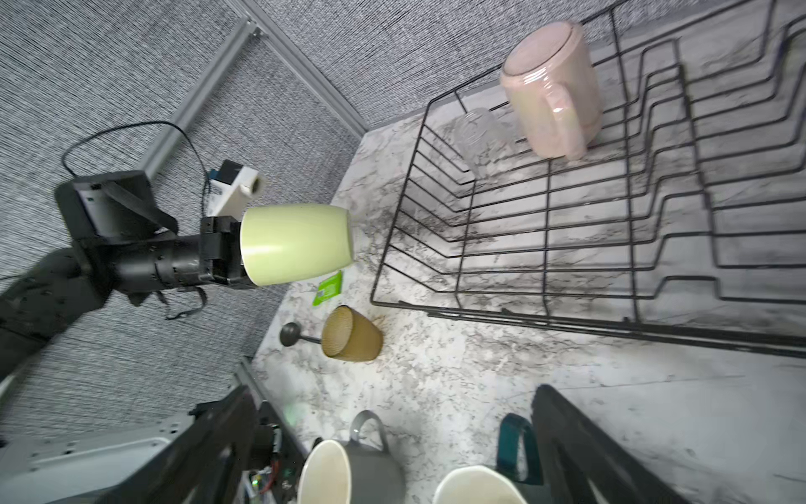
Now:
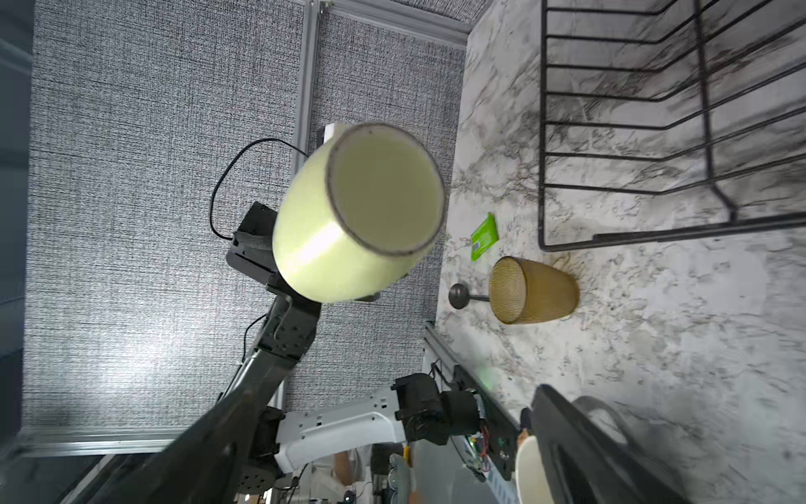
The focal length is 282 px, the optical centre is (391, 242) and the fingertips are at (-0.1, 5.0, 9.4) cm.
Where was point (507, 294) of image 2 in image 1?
[335, 336]
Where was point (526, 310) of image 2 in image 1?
[346, 349]
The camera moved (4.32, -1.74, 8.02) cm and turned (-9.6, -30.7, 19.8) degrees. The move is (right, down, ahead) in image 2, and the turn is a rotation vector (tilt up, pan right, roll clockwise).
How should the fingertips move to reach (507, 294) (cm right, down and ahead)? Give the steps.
Same point in image 1: (335, 336)
Lens distortion: small, but non-square pixels can throw off triangulation
Estimated depth ~ 32.5 cm
Right of the camera ~ 13.5 cm
Down from the camera ~ 5.6 cm
Offset = (right, down, depth) - fingertips = (13.5, 5.6, 32.5) - (-0.1, 5.0, 9.4) = (13.6, 0.6, 23.1) cm
Would the fingertips close on that exact spot? no
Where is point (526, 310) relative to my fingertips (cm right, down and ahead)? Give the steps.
Same point in image 1: (346, 349)
Lens distortion: small, but non-square pixels can throw off triangulation
Estimated depth ~ 29.8 cm
Right of the camera ~ 14.4 cm
Down from the camera ~ 6.8 cm
Offset = (right, down, depth) - fingertips = (14.4, 6.8, 29.8) - (-0.1, 5.0, 9.4) = (14.5, 1.8, 20.4) cm
Would the fingertips close on that exact spot? no
